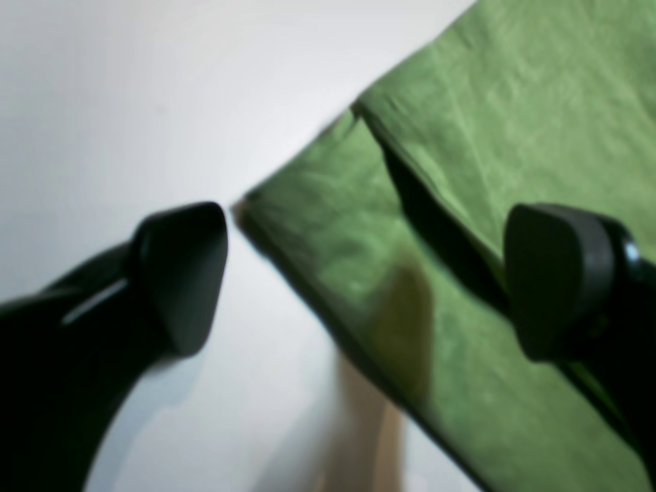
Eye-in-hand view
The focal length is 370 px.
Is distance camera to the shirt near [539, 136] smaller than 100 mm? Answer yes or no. no
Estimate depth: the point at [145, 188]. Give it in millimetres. I'd estimate 124 mm.
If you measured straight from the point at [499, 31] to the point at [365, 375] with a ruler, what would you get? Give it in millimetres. Somewhere around 185 mm.
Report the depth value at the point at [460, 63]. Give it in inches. About 7 in from the camera.
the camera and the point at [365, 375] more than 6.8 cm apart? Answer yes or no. yes
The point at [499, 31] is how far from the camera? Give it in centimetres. Looks like 19 cm.
